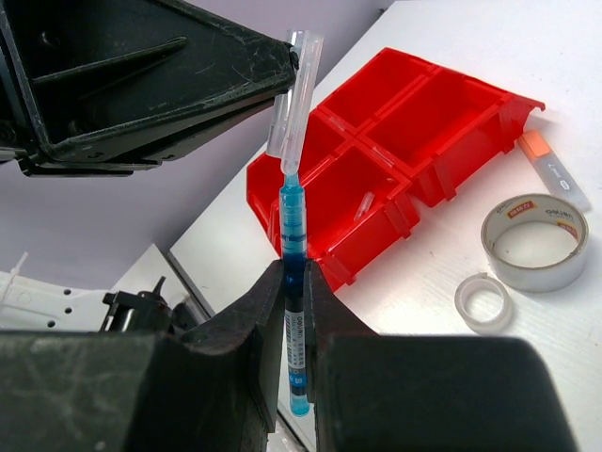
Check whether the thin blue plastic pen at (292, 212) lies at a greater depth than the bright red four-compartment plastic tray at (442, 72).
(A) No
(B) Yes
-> (A) No
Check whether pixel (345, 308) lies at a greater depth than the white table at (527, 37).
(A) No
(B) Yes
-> (A) No
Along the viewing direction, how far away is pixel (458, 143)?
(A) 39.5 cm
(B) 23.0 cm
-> (A) 39.5 cm
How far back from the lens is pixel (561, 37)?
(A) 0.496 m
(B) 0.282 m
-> (A) 0.496 m
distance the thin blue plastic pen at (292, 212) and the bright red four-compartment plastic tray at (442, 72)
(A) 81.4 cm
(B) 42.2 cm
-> (B) 42.2 cm
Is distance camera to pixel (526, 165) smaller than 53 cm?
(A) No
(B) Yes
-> (B) Yes
